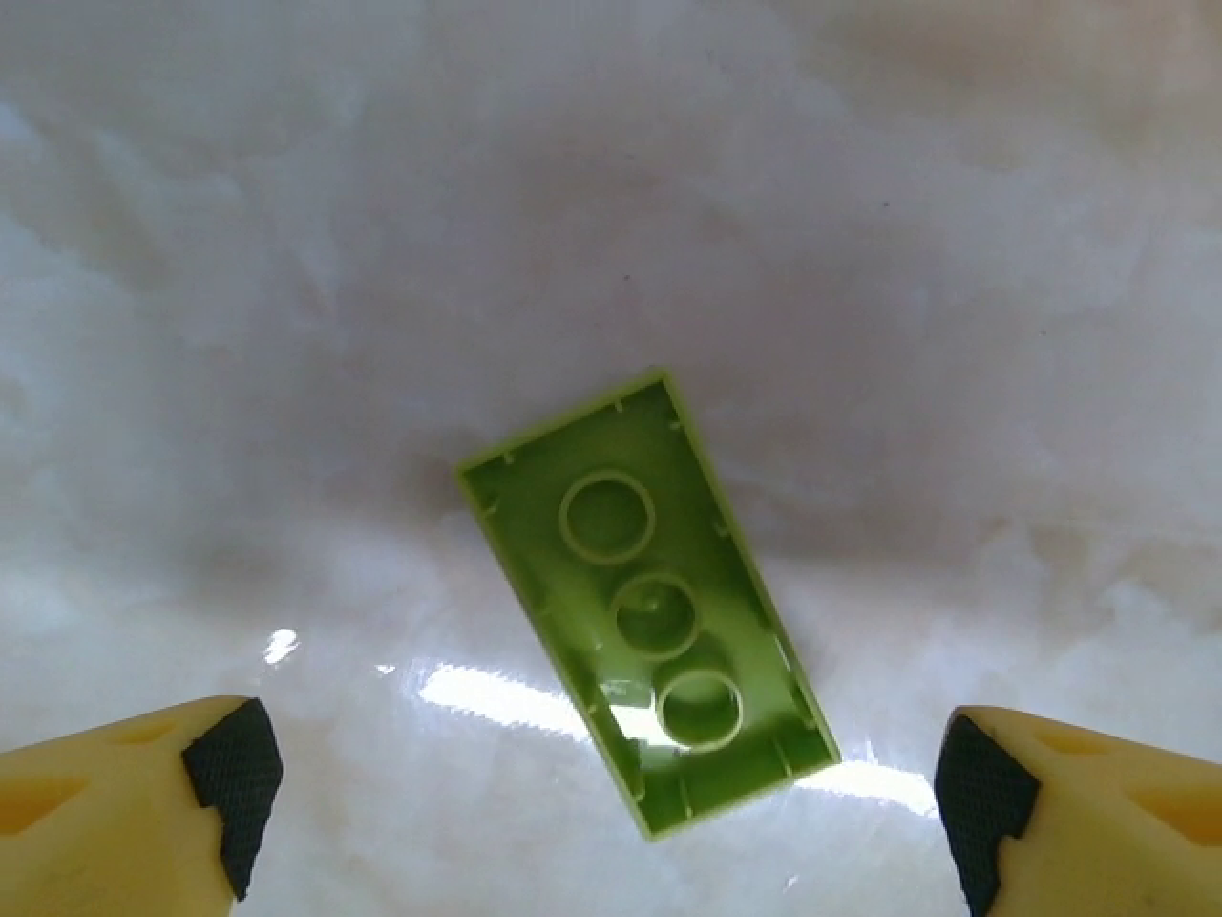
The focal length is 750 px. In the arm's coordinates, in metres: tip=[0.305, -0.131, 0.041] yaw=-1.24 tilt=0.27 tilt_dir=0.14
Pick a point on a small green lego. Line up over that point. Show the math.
Small green lego: at (600, 507)
Where the gripper would land: (595, 652)
Gap right in the image ≈ 0.001 m
Gap up in the image ≈ 0.024 m
Image right, in the arm's axes = (cos(yaw), sin(yaw)) = (cos(-1.24), sin(-1.24)) = (0.325, -0.946)
Image up, in the arm's axes = (-sin(yaw), cos(yaw)) = (0.946, 0.325)
Move = gap right × image right + gap up × image up = 0.001 × (0.325, -0.946) + 0.024 × (0.946, 0.325) = (0.023, 0.007) m
Target = tip + move = (0.305, -0.131) + (0.023, 0.007) = (0.328, -0.124) m
Distance to move = √(0.023² + 0.007²) = 0.024 m
Already lined up (within 0.02 m)? 0.024 ≥ 0.02, so no
